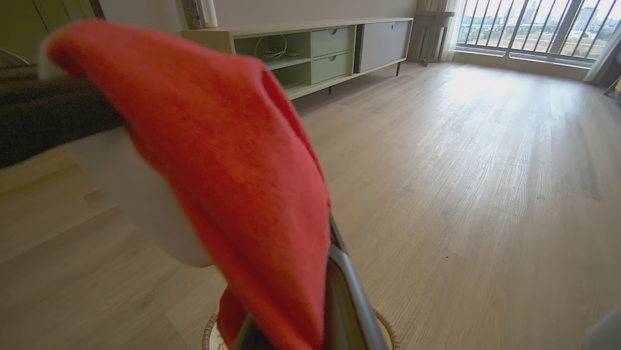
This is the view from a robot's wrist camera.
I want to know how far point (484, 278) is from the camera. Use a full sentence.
Point (484, 278) lies at roughly 24.4 in from the camera.
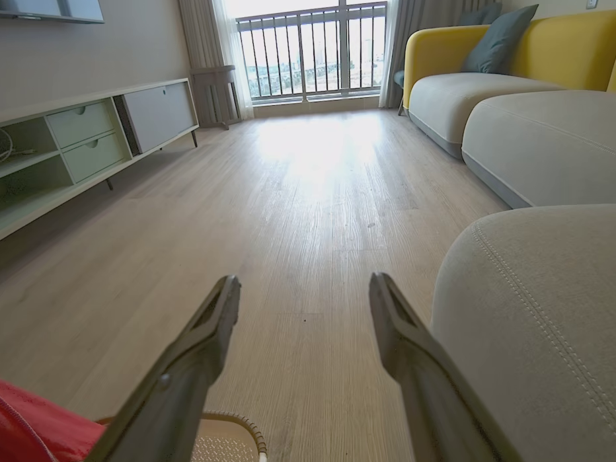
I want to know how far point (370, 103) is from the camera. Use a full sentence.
Point (370, 103) lies at roughly 139.4 in from the camera.
